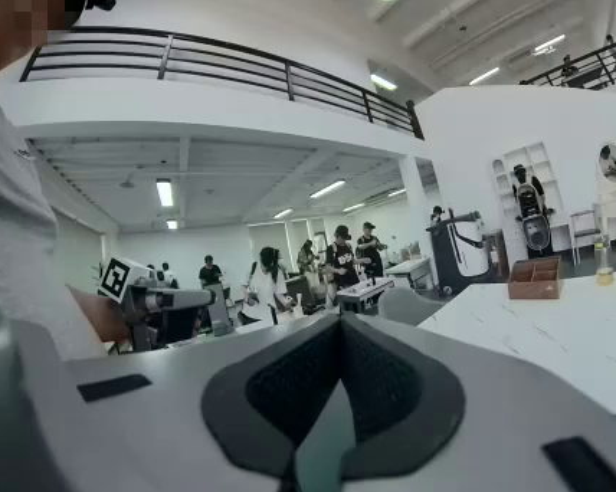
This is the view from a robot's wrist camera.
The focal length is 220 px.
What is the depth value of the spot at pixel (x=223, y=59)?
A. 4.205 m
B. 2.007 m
B
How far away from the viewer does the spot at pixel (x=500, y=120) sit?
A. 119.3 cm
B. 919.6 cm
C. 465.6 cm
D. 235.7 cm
D
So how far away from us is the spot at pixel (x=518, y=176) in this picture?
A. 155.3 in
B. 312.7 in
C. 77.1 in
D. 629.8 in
C
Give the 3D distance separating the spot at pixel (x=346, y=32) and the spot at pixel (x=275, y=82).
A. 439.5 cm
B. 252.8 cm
B
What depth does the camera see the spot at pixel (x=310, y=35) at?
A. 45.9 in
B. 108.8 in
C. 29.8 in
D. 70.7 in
B
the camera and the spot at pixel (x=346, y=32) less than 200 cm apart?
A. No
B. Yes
A
